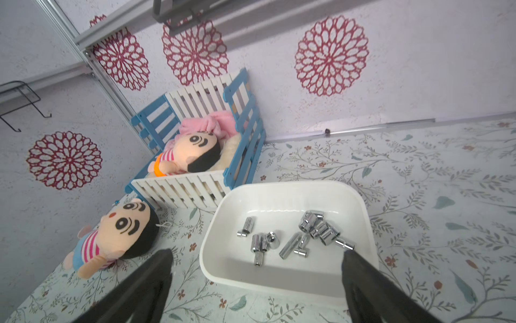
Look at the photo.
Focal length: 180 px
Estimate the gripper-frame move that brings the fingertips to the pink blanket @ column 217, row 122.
In the end effector's frame, the offset from the fingertips to the pink blanket @ column 217, row 122 is 4.3 in left, 2.1 in down and 16.8 in forward.
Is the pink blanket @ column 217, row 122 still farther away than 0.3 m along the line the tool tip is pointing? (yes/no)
Yes
